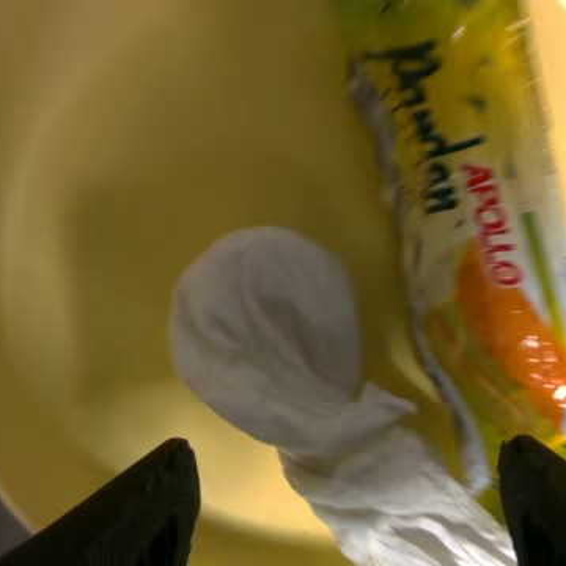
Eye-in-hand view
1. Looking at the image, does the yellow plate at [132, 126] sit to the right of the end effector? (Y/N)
N.
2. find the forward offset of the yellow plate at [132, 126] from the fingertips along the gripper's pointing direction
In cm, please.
4.4 cm.
